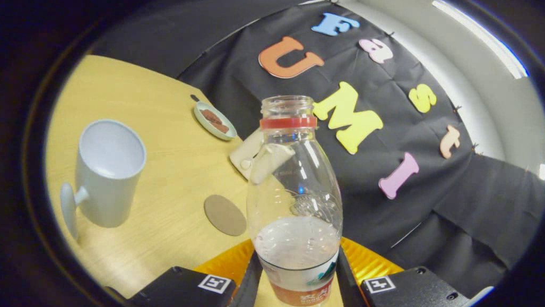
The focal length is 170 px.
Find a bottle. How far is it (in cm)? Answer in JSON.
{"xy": [294, 209], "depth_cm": 9.1}
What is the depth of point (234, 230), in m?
0.317
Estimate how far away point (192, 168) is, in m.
0.365
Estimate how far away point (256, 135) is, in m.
0.454
